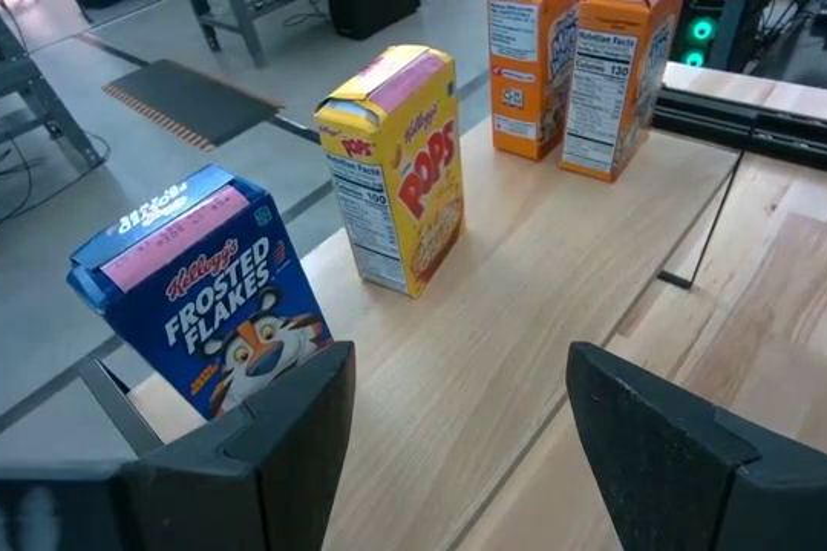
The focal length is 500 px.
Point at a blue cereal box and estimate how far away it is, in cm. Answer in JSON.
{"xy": [190, 276], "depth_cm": 18.3}
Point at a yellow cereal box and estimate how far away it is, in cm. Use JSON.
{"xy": [386, 115], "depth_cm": 22.5}
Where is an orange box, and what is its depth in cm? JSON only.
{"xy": [625, 35], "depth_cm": 28.5}
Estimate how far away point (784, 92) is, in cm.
66.2
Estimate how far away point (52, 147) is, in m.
2.745
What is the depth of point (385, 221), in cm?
26.4
